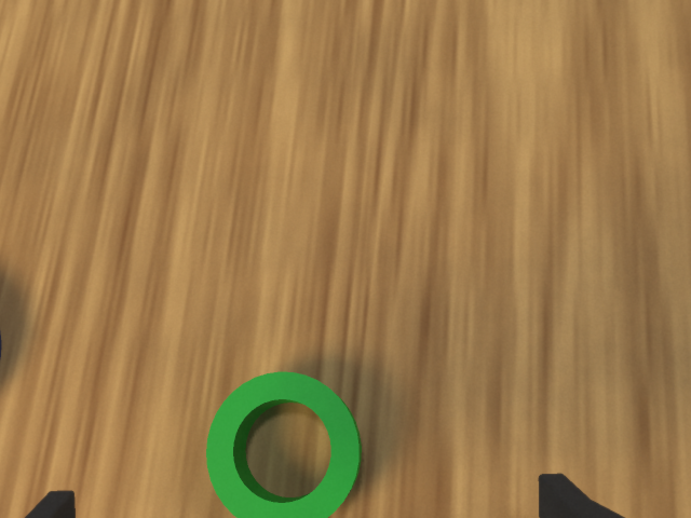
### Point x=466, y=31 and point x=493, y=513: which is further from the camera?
point x=466, y=31

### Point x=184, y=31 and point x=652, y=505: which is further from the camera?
point x=184, y=31

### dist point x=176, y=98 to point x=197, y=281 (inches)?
3 inches

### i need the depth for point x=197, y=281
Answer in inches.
9 inches

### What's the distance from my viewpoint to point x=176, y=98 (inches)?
10 inches

